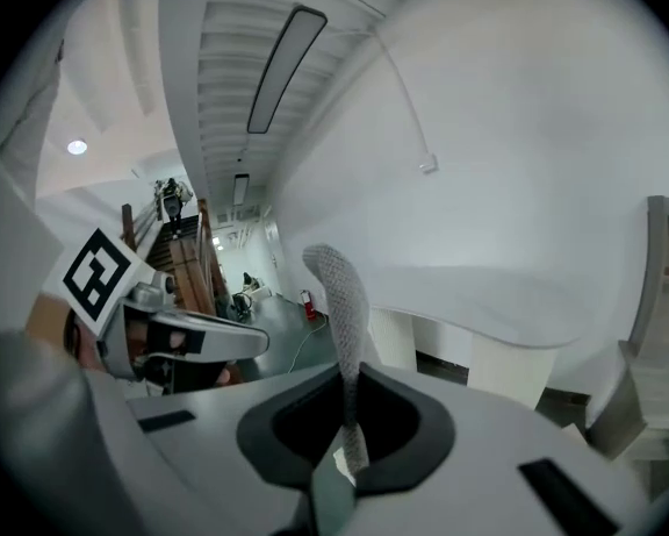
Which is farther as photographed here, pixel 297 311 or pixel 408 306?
pixel 297 311

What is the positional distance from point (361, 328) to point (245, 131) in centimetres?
270.0

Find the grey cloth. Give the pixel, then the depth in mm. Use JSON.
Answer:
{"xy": [336, 304], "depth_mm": 95}

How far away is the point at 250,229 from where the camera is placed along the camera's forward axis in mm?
5027

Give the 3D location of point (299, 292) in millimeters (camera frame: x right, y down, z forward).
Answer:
(-653, 445, 3190)

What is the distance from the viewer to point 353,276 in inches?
3.86

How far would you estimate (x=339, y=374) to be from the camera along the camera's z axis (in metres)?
0.086

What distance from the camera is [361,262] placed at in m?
1.517

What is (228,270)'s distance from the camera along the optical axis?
16.811ft

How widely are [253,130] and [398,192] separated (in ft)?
5.005

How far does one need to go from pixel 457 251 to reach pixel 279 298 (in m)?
4.172

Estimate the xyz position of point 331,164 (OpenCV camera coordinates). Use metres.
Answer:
(-0.040, -0.974, 1.532)

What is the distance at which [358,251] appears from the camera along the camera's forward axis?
1526 millimetres

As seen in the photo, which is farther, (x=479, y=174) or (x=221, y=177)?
(x=221, y=177)

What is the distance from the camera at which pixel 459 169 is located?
0.688 m

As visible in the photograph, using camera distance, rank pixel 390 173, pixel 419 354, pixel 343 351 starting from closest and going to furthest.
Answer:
pixel 343 351
pixel 390 173
pixel 419 354

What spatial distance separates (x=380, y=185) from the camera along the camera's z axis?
1.143 meters

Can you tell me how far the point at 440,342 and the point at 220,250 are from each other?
5.922m
